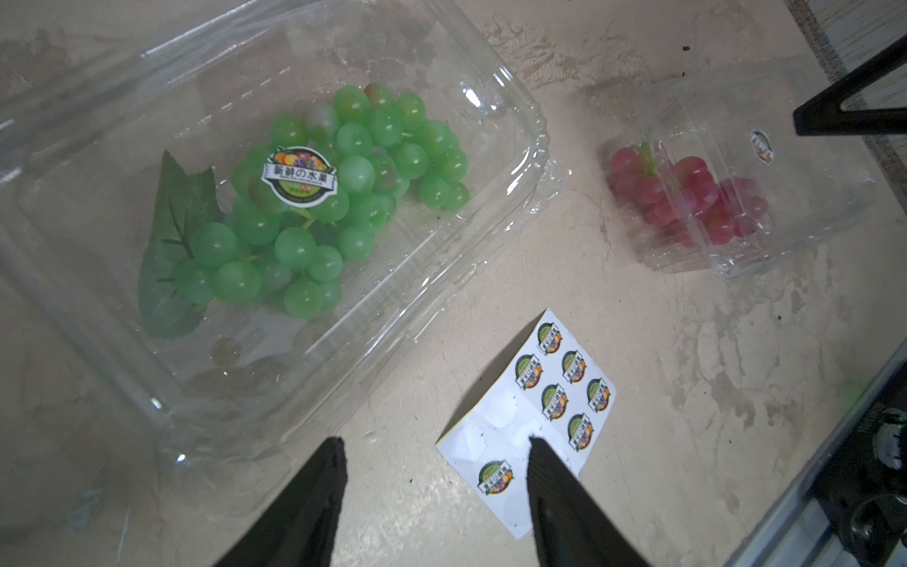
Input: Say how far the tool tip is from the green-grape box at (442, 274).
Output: Roughly 5.0 in.
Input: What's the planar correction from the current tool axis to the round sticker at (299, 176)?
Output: 2.0 in to the left and 2.6 in up.
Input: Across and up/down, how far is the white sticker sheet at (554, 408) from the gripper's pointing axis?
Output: 3.0 in to the right and 3.1 in down.
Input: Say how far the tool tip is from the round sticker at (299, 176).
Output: Roughly 3.9 in.
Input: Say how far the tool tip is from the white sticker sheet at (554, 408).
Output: Roughly 5.4 in.
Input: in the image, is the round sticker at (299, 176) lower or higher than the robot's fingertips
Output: Higher.
